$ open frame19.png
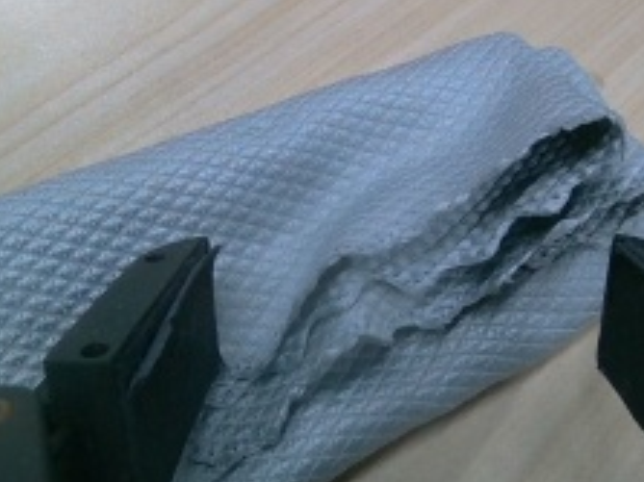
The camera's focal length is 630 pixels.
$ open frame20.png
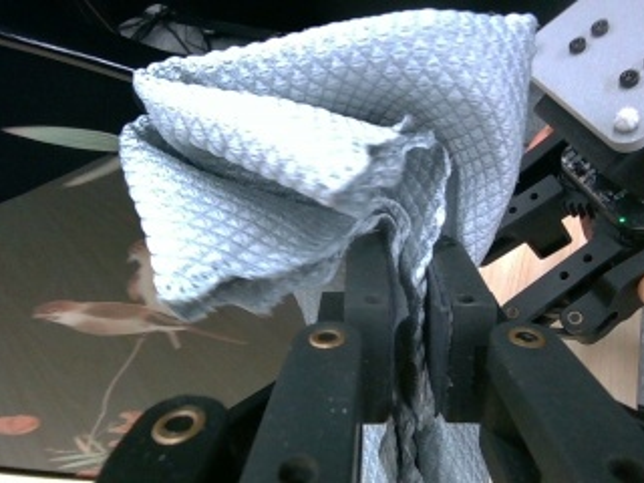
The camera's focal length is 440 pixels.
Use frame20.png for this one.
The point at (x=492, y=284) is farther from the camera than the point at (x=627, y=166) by 0.165 metres.
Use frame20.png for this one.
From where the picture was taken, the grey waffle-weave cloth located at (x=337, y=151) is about 0.075 metres away.
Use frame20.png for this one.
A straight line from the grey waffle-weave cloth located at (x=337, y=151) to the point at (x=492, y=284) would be 0.253 metres long.
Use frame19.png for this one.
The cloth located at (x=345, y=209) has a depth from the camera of 0.116 metres.
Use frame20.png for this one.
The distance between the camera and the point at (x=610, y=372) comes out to 0.257 metres.
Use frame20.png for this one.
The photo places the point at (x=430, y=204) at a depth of 0.089 metres.
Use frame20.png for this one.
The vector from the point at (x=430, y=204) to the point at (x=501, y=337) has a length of 0.033 metres.
